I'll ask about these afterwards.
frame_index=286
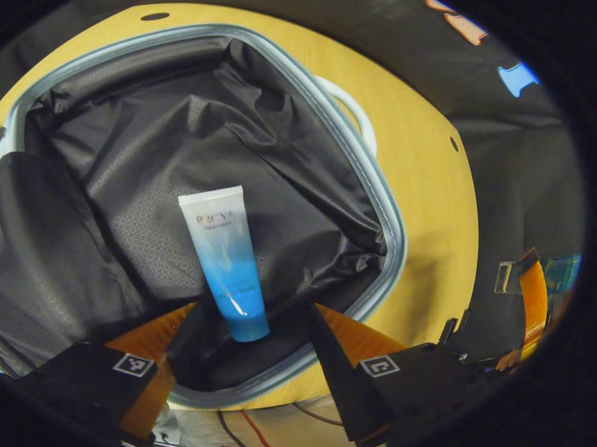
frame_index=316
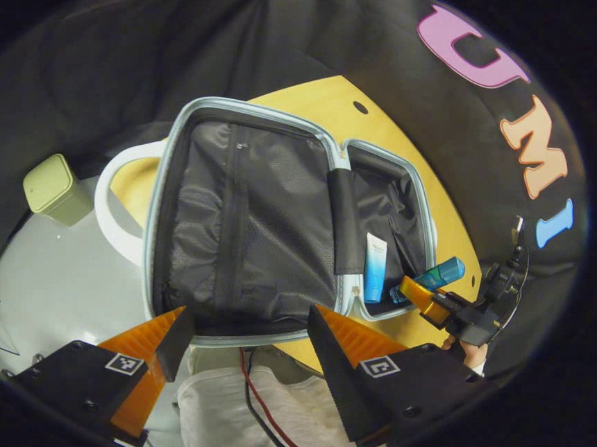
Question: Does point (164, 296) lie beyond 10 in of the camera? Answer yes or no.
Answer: No.

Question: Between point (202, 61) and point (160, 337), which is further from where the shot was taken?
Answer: Point (202, 61).

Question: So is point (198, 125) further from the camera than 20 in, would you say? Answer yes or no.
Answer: No.

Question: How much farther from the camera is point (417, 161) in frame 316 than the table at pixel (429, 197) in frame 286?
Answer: 9.9 in.

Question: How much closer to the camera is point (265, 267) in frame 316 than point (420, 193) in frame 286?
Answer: 4.8 in.

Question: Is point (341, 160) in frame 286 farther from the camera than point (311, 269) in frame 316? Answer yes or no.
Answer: No.

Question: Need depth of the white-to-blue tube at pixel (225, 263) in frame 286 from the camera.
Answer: 5.2 in.

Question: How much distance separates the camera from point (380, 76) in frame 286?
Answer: 14.6 in.

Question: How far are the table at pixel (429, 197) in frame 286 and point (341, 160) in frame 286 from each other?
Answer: 11.7 in.

